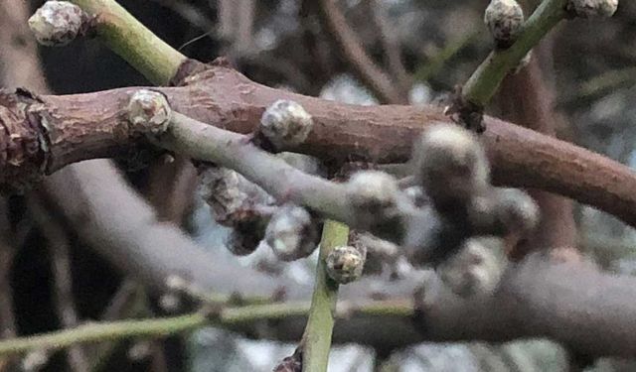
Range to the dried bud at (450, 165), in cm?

10 cm

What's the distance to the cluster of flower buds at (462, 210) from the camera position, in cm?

11 cm

